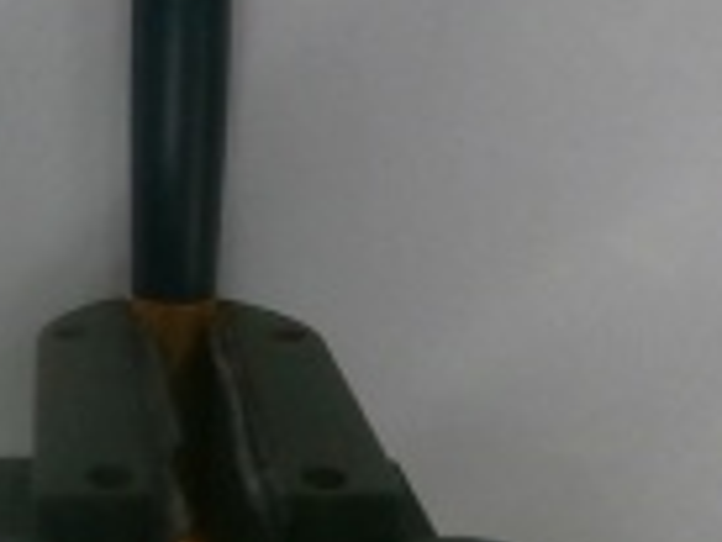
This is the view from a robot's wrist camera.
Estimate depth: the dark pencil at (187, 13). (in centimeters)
9 cm
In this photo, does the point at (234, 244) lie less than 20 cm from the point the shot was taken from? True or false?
True
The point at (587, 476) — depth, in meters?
0.12 m
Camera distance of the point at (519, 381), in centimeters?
12 cm
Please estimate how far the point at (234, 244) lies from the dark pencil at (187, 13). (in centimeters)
2 cm
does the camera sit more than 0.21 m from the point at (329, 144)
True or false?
False
